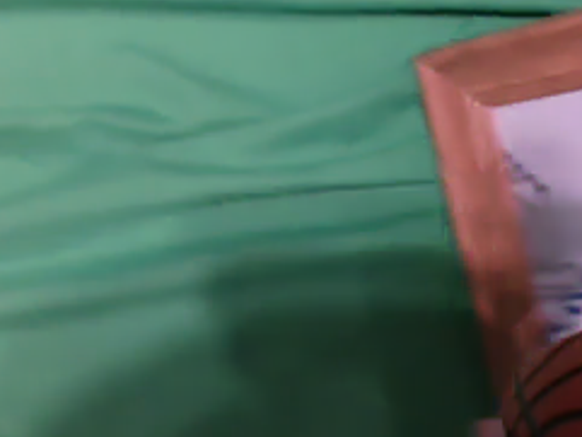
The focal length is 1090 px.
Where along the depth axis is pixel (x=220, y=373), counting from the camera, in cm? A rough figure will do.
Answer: Its depth is about 47 cm.
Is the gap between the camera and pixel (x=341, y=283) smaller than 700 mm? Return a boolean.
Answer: true
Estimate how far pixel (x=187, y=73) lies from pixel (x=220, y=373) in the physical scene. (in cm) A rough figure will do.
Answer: It's about 12 cm.
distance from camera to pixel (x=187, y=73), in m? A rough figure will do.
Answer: Somewhere near 0.45 m.
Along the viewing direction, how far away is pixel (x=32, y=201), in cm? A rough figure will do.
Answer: I'd estimate 44 cm.
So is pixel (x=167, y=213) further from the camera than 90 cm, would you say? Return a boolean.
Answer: false
